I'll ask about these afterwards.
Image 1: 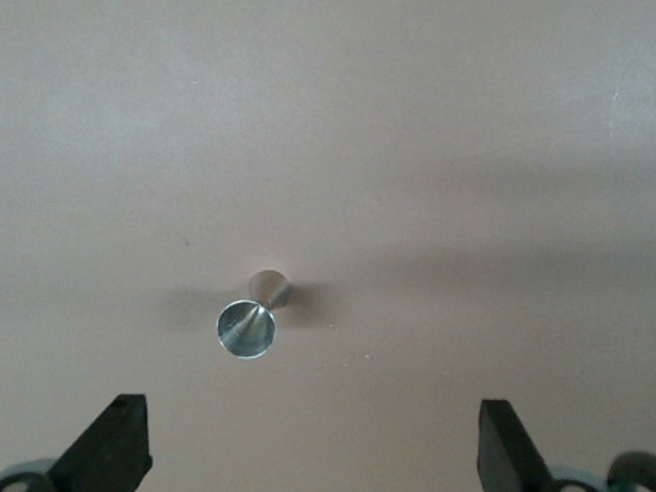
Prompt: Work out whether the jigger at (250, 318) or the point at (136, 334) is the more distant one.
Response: the point at (136, 334)

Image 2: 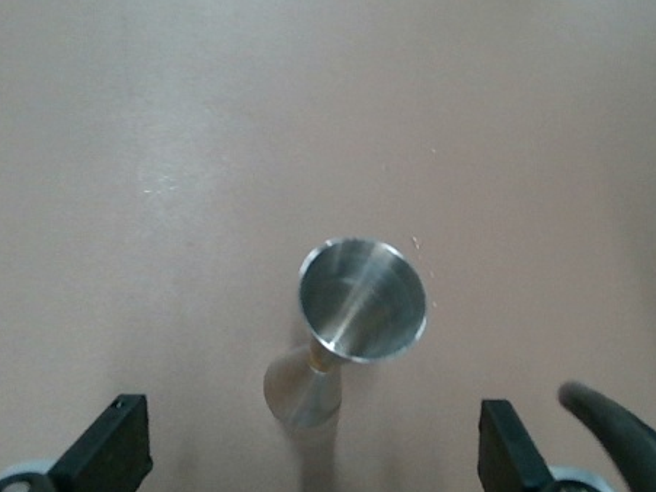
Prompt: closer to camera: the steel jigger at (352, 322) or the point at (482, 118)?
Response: the steel jigger at (352, 322)

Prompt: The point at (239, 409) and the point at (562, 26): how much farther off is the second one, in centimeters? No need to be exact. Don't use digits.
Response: twenty-four centimetres

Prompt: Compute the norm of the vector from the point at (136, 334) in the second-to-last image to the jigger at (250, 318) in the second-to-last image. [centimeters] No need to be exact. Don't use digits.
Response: sixteen centimetres

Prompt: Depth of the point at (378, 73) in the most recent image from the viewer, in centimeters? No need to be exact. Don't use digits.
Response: forty-four centimetres

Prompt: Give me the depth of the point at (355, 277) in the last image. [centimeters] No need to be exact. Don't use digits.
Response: twenty-three centimetres

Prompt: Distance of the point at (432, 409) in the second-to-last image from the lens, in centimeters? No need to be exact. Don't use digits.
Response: fifty-nine centimetres

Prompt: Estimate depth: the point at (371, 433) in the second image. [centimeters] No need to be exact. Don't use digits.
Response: thirty centimetres

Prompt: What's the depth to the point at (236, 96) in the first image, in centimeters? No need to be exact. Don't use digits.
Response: fifty-four centimetres

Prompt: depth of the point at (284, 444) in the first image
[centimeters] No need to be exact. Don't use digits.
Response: sixty centimetres

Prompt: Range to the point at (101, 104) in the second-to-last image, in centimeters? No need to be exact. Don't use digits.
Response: fifty-four centimetres

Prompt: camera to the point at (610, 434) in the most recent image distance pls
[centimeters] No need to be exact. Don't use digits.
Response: twelve centimetres

